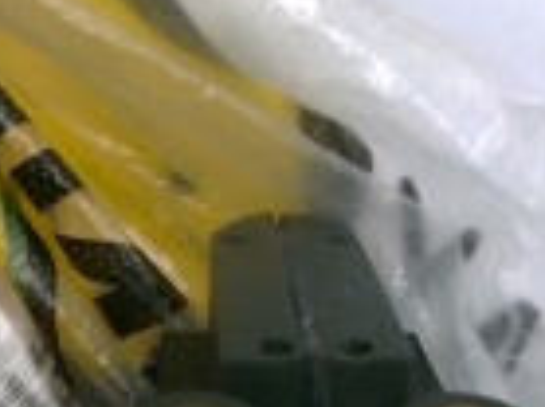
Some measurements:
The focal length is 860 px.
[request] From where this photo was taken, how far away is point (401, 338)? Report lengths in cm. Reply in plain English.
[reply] In camera coordinates, point (401, 338) has a depth of 8.0 cm.
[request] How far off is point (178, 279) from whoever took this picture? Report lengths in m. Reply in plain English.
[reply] From the viewpoint of this photo, point (178, 279) is 0.103 m away.
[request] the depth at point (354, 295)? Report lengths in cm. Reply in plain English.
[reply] Point (354, 295) sits 8.8 cm from the camera.
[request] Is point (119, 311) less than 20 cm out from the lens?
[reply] Yes.
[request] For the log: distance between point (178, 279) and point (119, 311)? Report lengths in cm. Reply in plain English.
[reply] The segment joining point (178, 279) and point (119, 311) has a length of 0.8 cm.
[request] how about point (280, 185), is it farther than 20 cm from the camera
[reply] No.
